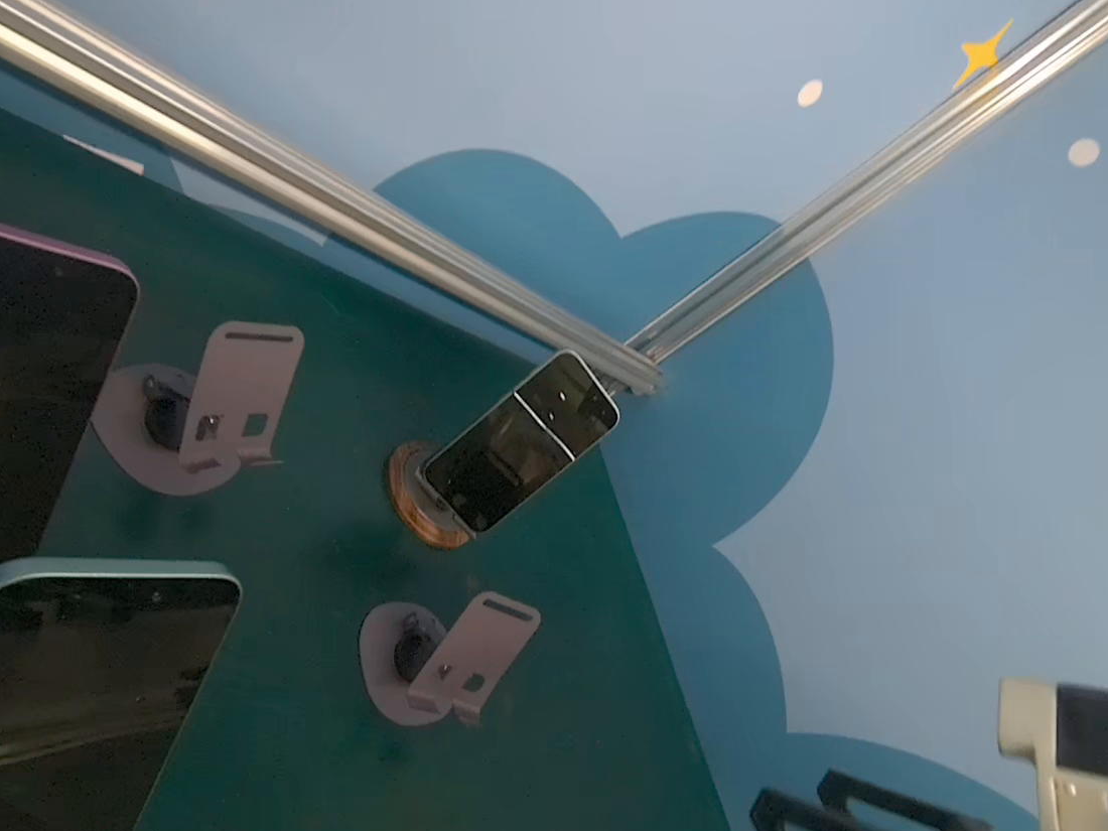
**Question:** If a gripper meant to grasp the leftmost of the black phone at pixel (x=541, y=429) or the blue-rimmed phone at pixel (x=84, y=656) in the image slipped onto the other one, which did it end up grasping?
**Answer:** the black phone

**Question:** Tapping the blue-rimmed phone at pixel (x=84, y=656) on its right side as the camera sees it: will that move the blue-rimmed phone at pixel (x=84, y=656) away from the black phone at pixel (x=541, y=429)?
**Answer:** yes

